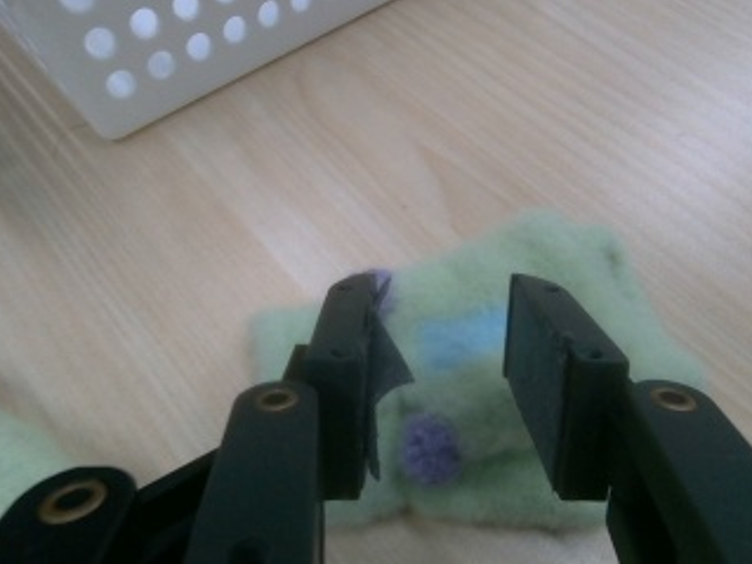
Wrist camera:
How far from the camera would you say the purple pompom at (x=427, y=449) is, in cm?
11.5
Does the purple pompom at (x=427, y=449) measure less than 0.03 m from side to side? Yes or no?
Yes.
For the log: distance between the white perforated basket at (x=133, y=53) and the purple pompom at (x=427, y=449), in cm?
15.4
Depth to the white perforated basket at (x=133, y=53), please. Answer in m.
0.166
